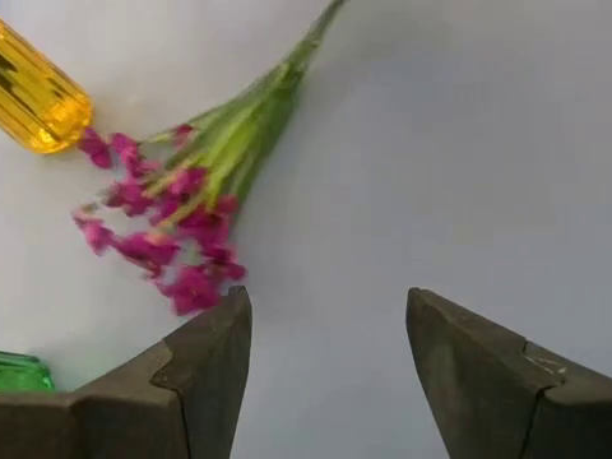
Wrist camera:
Could you tell me how far apart the surface at (x=129, y=232) and the surface at (x=165, y=422) really are in inches? A rough figure will do. The surface at (x=129, y=232) and the surface at (x=165, y=422) sit about 10 inches from each other.
Distance, the surface at (x=386, y=82) to the surface at (x=457, y=73) in inches? A rough figure will do. The surface at (x=386, y=82) and the surface at (x=457, y=73) are 2 inches apart.
Check the photo: how much farther is the surface at (x=425, y=21) than the surface at (x=165, y=422) in inches? A rough figure will do. The difference in camera distance, the surface at (x=425, y=21) minus the surface at (x=165, y=422), is 10 inches.
How much more depth does the surface at (x=457, y=73) have than the surface at (x=509, y=277) in inches? A rough figure will do. Behind the surface at (x=509, y=277), at a greater camera distance, sits the surface at (x=457, y=73), by 2 inches.
Tell me the distance between the camera and the surface at (x=129, y=232). Measure in inches. A rough figure will do. The surface at (x=129, y=232) is at a depth of 11 inches.
does the surface at (x=386, y=82) sit closer to the lens than the surface at (x=580, y=124) does
Reply YES or NO. NO
